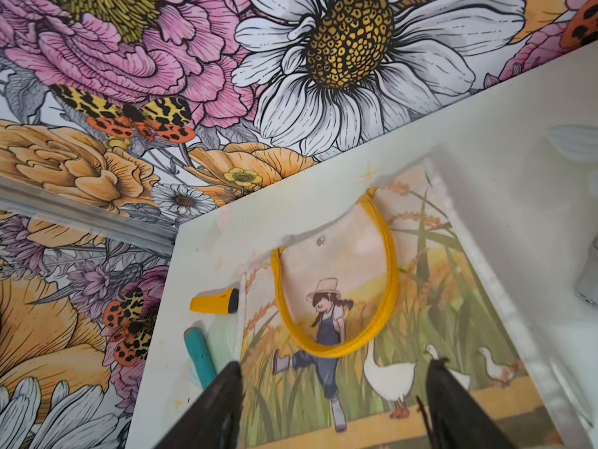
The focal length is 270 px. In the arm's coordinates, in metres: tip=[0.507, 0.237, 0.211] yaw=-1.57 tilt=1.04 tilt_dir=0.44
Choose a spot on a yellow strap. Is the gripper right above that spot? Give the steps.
Yellow strap: at (322, 351)
Spot straight below the gripper: (454, 362)
Gap right in the picture ≈ -0.118 m
Gap up in the picture ≈ 0.007 m
Picture right, in the arm's axes = (cos(yaw), sin(yaw)) = (cos(-1.57), sin(-1.57)) = (0.001, -1.000)
Picture up, in the arm's axes = (-sin(yaw), cos(yaw)) = (1.000, 0.001)
Move = gap right · picture right + gap up · picture up = -0.118 · (0.001, -1.000) + 0.007 · (1.000, 0.001) = (0.007, 0.118) m
New position = tip + move = (0.507, 0.237) + (0.007, 0.118) = (0.514, 0.355) m
Distance to move = √(0.007² + 0.118²) = 0.118 m
Lined up (within 0.02 m)? 0.118 ≥ 0.02, so no
